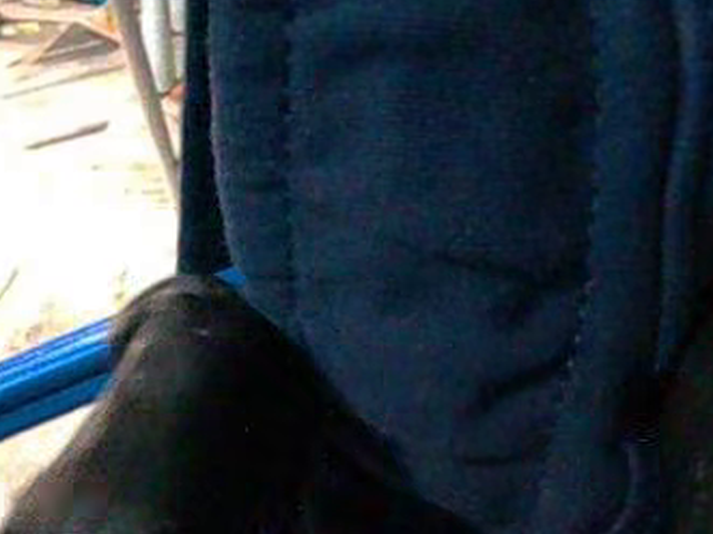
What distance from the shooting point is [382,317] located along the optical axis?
83mm

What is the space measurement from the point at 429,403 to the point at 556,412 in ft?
0.041

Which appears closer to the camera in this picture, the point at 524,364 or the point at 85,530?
the point at 85,530

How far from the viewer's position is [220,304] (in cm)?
8.5

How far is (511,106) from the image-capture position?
78mm

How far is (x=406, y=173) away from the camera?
7.9 cm

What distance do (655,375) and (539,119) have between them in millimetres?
26

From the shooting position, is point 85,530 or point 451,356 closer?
point 85,530

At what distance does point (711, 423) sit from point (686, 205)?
19 millimetres

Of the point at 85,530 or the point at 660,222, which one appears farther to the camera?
the point at 660,222

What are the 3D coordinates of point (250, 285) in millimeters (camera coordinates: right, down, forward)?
(-10, 2, 87)

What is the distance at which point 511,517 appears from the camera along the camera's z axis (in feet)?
0.288

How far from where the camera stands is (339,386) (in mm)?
86

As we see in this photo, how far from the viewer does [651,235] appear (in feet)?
0.259

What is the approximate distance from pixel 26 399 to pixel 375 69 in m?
0.061

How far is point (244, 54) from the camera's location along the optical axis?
0.252ft

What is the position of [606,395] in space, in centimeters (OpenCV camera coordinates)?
(2.4, 1.2, 8.2)

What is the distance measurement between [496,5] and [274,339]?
37mm

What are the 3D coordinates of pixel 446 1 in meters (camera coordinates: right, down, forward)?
(0.008, -0.022, 0.074)

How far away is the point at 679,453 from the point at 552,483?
0.045 ft

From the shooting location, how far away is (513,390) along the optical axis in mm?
82
